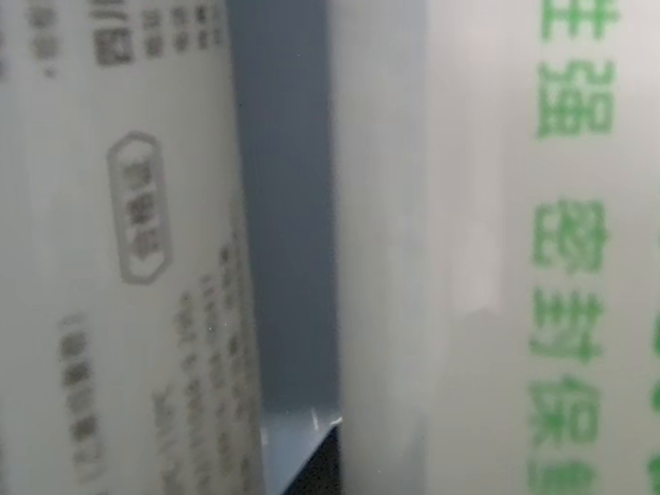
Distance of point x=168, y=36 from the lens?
7.2 centimeters
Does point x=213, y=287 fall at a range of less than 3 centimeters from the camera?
No
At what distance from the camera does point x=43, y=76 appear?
6.5 centimeters
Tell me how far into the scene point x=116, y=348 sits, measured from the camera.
7.5 centimeters
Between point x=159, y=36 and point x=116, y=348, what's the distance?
2.8 centimeters
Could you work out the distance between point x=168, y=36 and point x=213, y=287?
2.6 centimeters
